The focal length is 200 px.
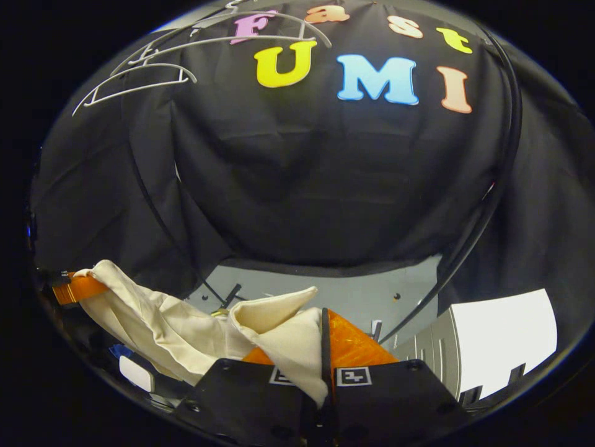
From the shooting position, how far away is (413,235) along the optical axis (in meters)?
0.928

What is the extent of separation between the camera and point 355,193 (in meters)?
0.828

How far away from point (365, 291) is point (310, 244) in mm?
399

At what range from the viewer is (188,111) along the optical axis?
735 mm

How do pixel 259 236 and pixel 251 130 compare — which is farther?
pixel 259 236

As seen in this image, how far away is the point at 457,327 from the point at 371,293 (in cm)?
64.0

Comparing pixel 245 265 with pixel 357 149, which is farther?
pixel 245 265

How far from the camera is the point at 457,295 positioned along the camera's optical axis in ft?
2.526

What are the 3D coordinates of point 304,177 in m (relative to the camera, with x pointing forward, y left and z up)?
(0.831, -0.028, 0.225)

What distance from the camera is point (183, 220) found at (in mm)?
928

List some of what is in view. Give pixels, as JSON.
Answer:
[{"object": "garment", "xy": [159, 323]}, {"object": "white slatted hamper wall", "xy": [490, 347]}]

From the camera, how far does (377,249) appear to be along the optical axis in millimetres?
989

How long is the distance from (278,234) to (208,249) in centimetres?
43.7

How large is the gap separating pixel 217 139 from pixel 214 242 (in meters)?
0.637

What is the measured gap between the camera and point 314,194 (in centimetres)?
86.4

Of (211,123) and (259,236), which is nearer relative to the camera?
(211,123)

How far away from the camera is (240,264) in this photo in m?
1.113

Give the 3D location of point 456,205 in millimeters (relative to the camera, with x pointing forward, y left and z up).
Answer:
(763, -800, 110)
